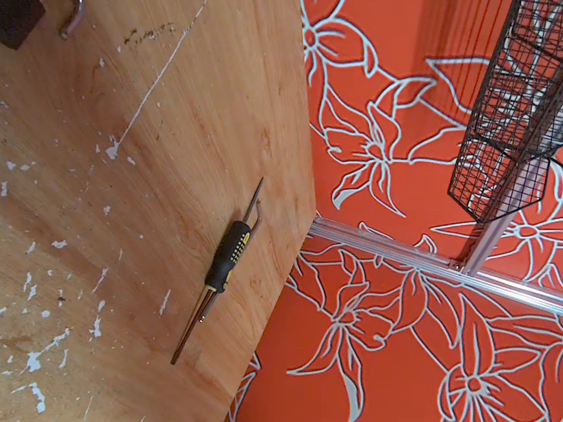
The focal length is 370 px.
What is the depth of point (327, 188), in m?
0.863
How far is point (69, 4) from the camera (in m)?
0.226
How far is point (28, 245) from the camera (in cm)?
24.3
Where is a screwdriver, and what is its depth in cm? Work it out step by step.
Location: (232, 246)
Edge pixels: (170, 361), (257, 200)
Apparent span = sqrt((257 - 170)^2 + (361 - 200)^2) = 183 px
Real span: about 24.8 cm
Distance = focal length * real span / apparent span = 370 * 24.8 / 183 = 50.1 cm
